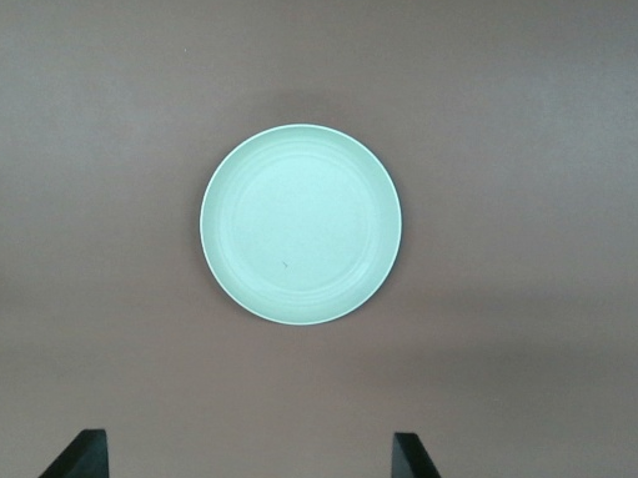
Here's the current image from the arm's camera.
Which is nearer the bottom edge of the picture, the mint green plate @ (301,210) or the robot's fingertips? The robot's fingertips.
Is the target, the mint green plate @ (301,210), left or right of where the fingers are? Right.
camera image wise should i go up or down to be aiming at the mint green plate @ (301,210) Up.
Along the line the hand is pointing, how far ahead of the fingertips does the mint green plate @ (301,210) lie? 407mm.
